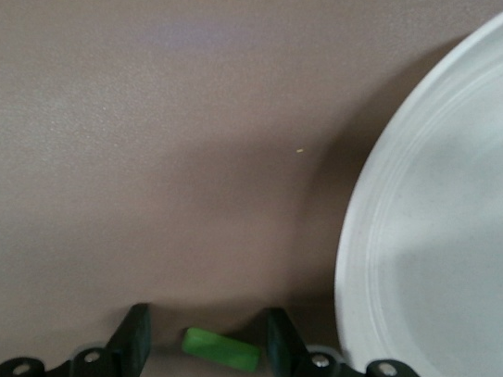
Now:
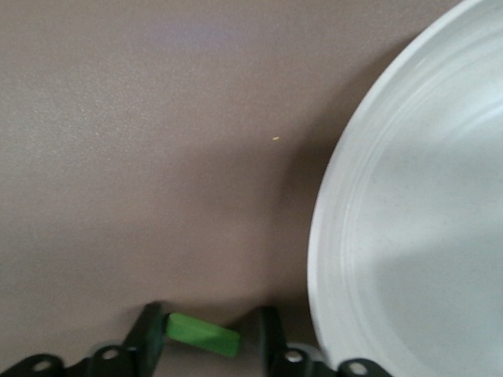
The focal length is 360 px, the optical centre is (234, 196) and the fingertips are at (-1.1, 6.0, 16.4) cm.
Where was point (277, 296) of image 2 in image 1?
[291, 298]
